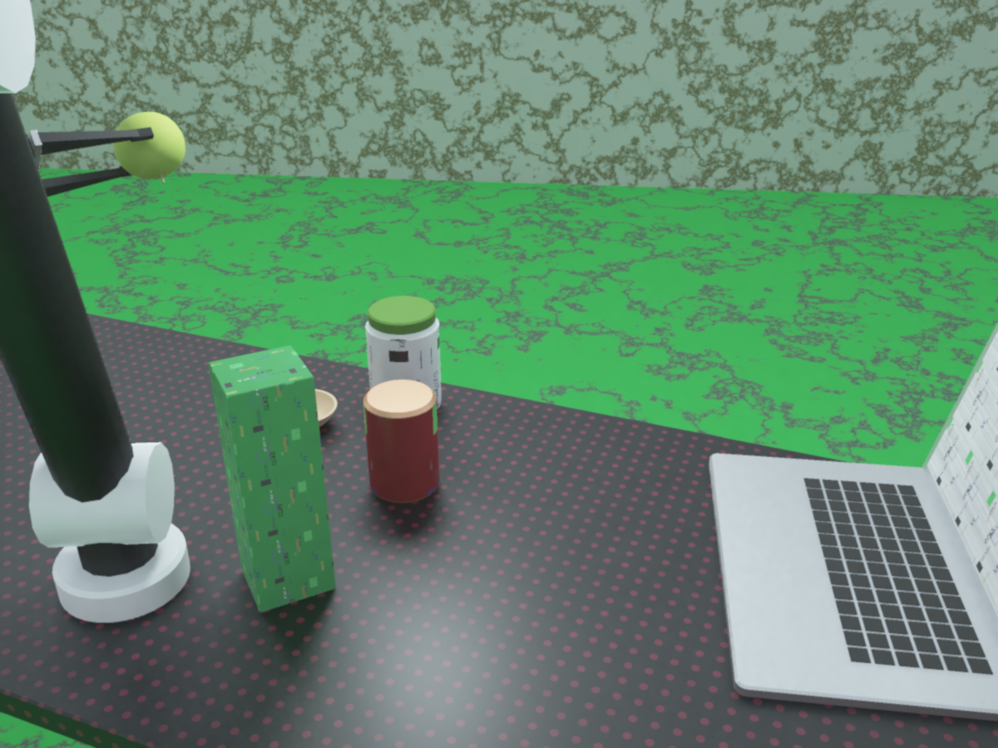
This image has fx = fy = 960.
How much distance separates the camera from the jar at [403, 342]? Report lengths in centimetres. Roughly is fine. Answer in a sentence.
It's roughly 108 centimetres from the lens.
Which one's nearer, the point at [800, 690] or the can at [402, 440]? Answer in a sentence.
The point at [800, 690] is closer to the camera.
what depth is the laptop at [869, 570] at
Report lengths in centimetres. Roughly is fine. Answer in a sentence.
That's 89 centimetres.
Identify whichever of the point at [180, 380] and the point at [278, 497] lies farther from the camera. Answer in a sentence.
It's the point at [180, 380].
